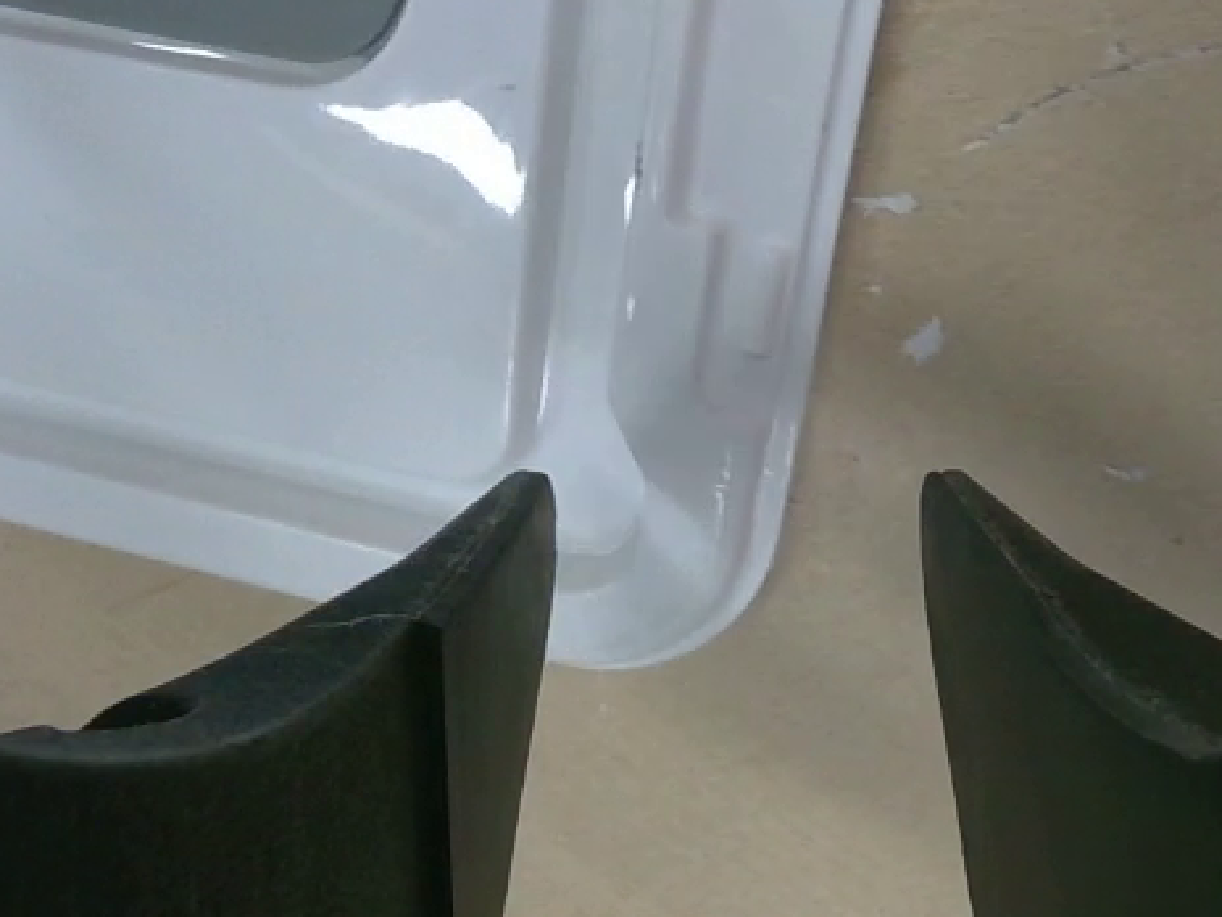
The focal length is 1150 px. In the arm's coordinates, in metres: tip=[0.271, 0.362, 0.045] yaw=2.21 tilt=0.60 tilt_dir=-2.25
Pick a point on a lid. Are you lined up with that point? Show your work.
Lid: pixel (235, 80)
Going straight down, the gripper lands at: (772, 407)
Error right in the image ≈ -0.084 m
Error up in the image ≈ 0.048 m
Image right, in the arm's axes = (cos(yaw), sin(yaw)) = (cos(2.21), sin(2.21)) = (-0.597, 0.803)
Image up, in the arm's axes = (-sin(yaw), cos(yaw)) = (-0.803, -0.597)
Move = error right × image right + error up × image up = -0.084 × (-0.597, 0.803) + 0.048 × (-0.803, -0.597) = (0.012, -0.096) m
Target = tip + move = (0.271, 0.362) + (0.012, -0.096) = (0.283, 0.266) m
Length of the move = √(0.012² + (-0.096)²) = 0.097 m
Lined up (within 0.02 m)? 0.097 ≥ 0.02, so no
